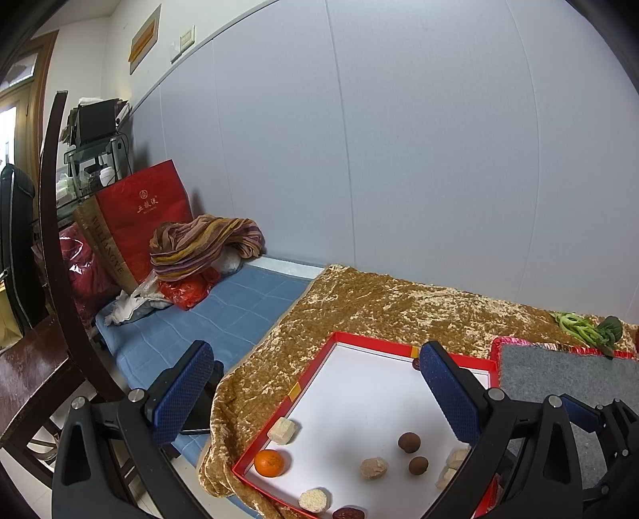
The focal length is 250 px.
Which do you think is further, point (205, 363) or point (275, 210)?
point (275, 210)

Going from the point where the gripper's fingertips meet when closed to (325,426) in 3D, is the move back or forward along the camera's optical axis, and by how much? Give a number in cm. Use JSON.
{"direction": "forward", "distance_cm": 13.0}

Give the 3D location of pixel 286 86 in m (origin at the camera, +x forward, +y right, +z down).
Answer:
(0.457, -0.070, -0.427)

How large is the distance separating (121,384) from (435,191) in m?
0.708

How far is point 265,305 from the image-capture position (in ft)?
1.697

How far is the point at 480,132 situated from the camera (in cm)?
31.5

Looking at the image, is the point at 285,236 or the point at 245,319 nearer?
the point at 245,319

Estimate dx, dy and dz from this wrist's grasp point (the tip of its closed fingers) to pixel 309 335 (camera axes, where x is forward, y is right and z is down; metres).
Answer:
(0.292, -0.013, 0.081)

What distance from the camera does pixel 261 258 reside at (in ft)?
2.334

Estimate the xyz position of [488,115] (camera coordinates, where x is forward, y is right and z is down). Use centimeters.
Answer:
(28.8, 30.3, -27.2)

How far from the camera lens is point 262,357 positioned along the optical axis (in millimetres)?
383

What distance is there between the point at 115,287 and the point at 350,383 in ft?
2.256

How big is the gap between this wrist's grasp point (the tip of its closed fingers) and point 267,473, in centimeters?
19.7

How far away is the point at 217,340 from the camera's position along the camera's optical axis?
43.1 centimetres

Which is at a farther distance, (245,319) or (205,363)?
(245,319)

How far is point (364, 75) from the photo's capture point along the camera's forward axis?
1.209 ft

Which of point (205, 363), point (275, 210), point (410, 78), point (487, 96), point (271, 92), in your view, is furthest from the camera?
point (275, 210)

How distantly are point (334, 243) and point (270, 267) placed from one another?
0.618ft

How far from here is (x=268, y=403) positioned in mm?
302

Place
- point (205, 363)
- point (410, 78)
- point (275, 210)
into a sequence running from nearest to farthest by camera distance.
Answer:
point (205, 363), point (410, 78), point (275, 210)

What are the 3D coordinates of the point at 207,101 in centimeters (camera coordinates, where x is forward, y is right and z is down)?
(58.5, -34.5, -53.0)

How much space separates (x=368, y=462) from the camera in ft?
0.652

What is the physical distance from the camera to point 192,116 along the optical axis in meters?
0.644

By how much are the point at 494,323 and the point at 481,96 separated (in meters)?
0.417

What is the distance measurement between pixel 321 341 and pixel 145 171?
68.3cm

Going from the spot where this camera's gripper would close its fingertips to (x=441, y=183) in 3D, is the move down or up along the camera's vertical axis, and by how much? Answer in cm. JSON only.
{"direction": "up", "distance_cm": 19.7}

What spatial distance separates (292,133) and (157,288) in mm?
511
